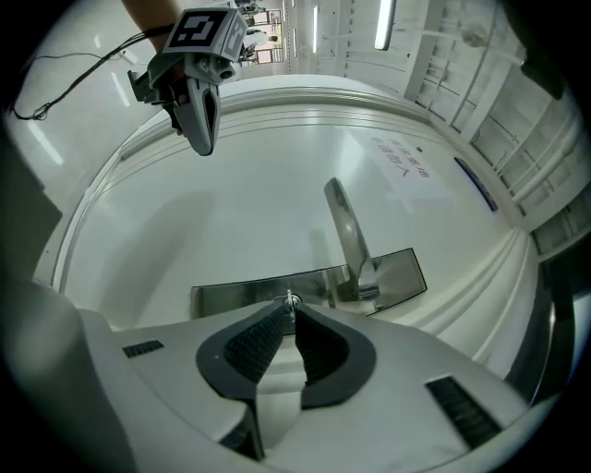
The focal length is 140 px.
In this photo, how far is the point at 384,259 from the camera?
0.177 meters

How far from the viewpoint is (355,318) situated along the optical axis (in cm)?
7.9

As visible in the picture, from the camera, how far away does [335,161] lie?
279 millimetres

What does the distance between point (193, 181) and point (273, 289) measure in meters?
0.283

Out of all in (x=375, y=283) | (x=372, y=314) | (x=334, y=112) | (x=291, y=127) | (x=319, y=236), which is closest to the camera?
(x=375, y=283)

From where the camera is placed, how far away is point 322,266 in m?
0.179

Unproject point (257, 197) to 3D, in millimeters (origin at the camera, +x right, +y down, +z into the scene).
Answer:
(-64, -62, 232)

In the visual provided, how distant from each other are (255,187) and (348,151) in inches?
9.53

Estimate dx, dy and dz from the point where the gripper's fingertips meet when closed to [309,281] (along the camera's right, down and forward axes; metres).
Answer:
(0.026, 0.006, 0.058)

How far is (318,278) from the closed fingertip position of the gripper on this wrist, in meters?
0.070

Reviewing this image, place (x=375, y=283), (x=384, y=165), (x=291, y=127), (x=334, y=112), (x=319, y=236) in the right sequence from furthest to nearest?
(x=334, y=112), (x=291, y=127), (x=384, y=165), (x=319, y=236), (x=375, y=283)

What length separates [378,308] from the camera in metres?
0.147

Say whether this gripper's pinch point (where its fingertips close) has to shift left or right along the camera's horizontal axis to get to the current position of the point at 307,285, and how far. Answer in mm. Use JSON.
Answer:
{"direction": "right", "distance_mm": 22}

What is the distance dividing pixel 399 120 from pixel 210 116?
32.36 inches

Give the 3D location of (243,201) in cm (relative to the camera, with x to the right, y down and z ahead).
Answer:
(-8.7, -5.4, 22.7)

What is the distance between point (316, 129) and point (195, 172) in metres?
0.342

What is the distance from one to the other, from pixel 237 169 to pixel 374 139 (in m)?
0.399

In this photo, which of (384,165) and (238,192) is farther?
(384,165)

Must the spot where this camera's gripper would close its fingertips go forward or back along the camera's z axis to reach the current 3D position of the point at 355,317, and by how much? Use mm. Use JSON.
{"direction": "back", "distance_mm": 27}

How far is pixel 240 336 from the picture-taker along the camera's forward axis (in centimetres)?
6.0

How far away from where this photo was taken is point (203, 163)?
11.04 inches

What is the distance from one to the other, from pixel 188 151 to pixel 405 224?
1.853 ft

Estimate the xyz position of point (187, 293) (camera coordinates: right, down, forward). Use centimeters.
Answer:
(-14.7, 8.3, 15.7)

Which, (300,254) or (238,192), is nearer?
(300,254)

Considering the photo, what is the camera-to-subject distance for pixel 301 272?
0.176m

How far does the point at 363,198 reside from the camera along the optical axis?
0.233 meters

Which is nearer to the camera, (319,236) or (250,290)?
(250,290)
